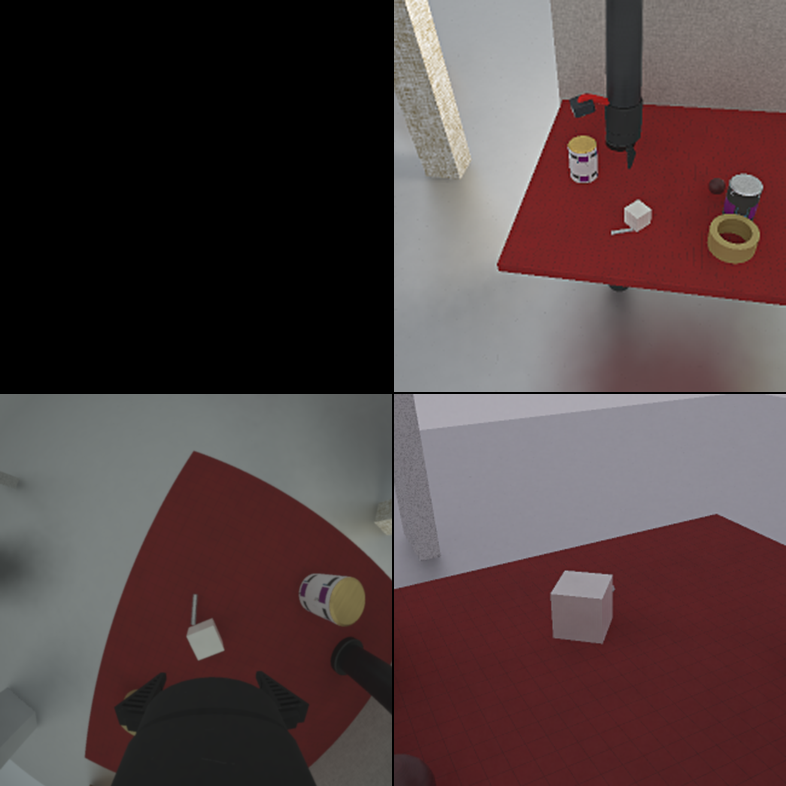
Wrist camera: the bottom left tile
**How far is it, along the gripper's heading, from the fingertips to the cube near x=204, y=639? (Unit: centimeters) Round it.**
16 cm in the pointing direction.

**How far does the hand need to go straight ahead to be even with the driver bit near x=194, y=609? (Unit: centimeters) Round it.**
20 cm.

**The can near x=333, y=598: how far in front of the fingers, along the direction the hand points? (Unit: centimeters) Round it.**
Approx. 10 cm.

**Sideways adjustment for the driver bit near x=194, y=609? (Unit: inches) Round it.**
1 in left to line up with the driver bit near x=194, y=609.

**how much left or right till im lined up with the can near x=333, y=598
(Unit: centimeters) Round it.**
Something like 17 cm right.

